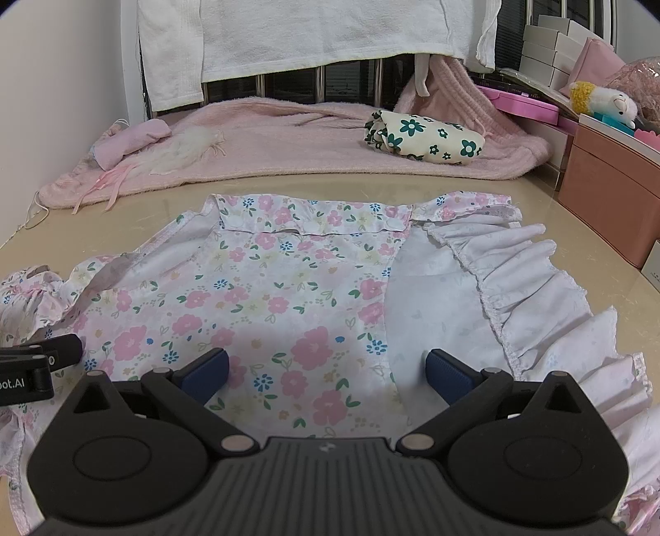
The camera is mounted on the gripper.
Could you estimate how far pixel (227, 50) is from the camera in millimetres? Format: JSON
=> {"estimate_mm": 444}
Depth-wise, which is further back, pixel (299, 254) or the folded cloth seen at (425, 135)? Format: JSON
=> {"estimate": "folded cloth seen at (425, 135)"}
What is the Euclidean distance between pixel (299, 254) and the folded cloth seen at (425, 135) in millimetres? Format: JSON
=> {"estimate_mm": 260}
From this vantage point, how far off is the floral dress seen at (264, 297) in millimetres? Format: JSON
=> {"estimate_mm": 195}
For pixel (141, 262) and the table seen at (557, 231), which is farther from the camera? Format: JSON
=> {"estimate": "table seen at (557, 231)"}
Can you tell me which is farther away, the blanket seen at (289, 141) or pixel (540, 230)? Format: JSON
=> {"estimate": "blanket seen at (289, 141)"}
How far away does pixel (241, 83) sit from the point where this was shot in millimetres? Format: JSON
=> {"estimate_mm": 534}
